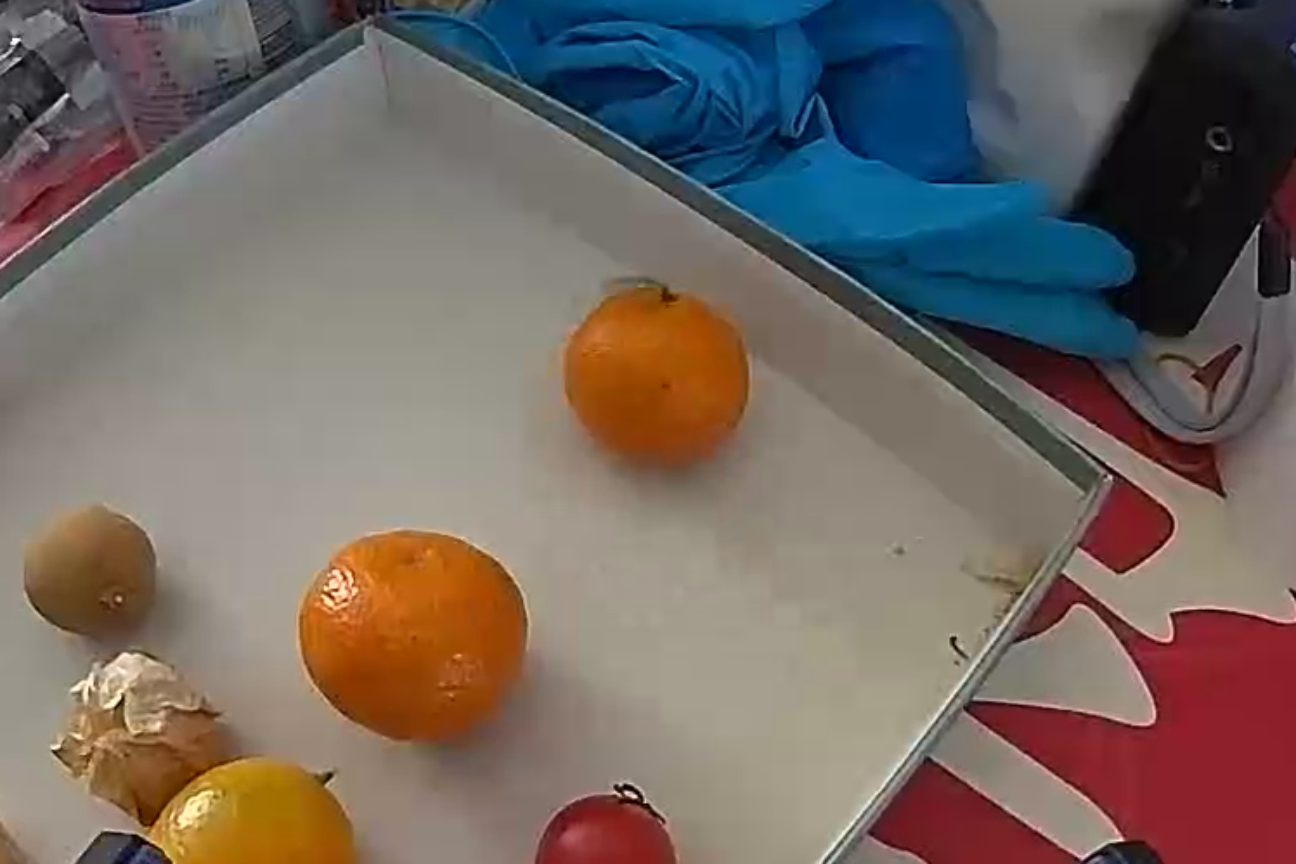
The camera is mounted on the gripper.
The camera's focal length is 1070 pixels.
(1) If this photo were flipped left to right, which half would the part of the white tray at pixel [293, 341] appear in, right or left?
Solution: right
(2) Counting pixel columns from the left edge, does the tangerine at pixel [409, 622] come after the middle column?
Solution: no
